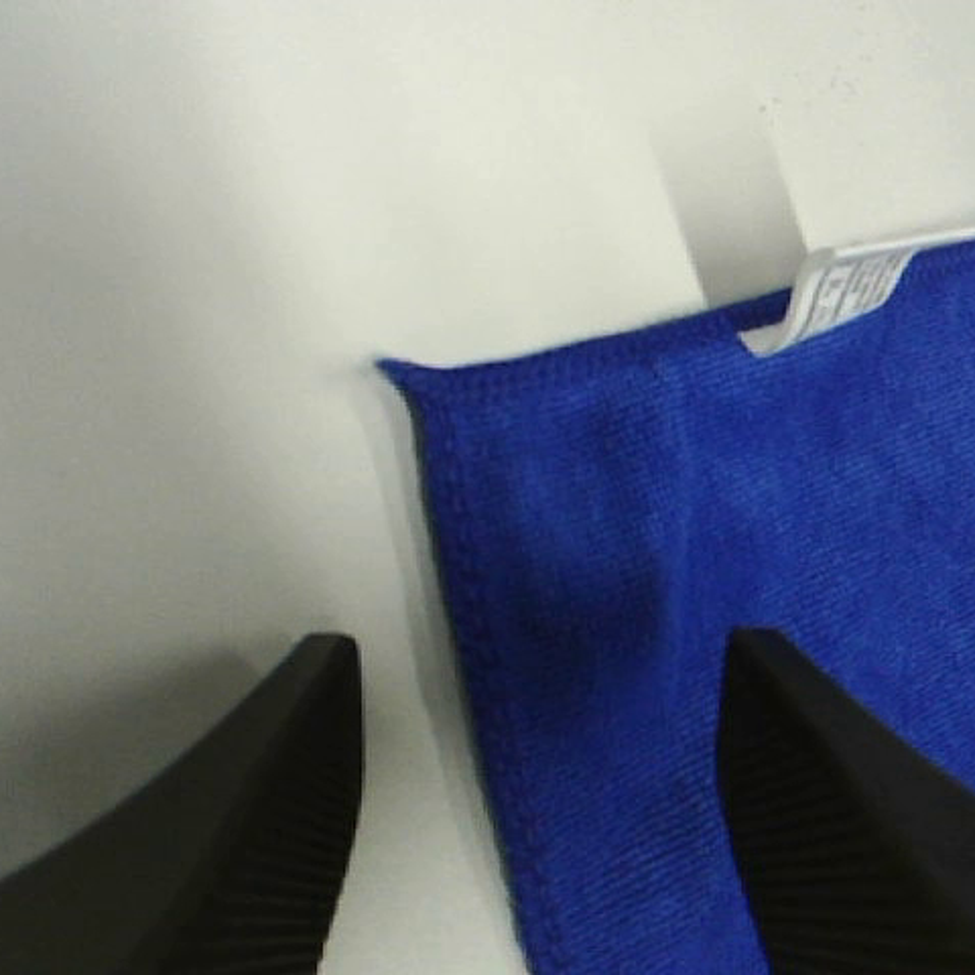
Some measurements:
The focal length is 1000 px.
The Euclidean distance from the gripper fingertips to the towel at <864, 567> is 2.9 in.
